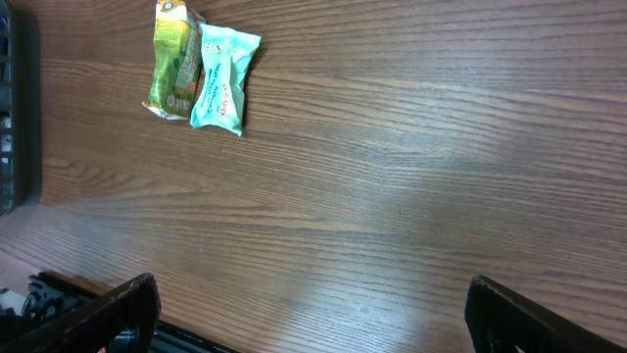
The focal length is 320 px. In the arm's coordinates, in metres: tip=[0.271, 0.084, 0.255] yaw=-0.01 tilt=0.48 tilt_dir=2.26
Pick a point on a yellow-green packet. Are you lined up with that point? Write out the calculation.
Yellow-green packet: pixel (179, 20)
Going straight down, the gripper lands at: (389, 192)
Error right in the image ~ -0.233 m
Error up in the image ~ 0.195 m
Image right, in the arm's axes = (cos(yaw), sin(yaw)) = (cos(-0.01), sin(-0.01)) = (1.000, -0.010)
Image up, in the arm's axes = (-sin(yaw), cos(yaw)) = (0.010, 1.000)
Move = error right * image right + error up * image up = -0.233 * (1.000, -0.010) + 0.195 * (0.010, 1.000) = (-0.231, 0.197) m
Target = tip + move = (0.271, 0.084) + (-0.231, 0.197) = (0.040, 0.281) m
Length of the move = sqrt((-0.231)**2 + 0.197**2) = 0.304 m
Lined up (within 0.02 m)? 0.304 >= 0.02, so no
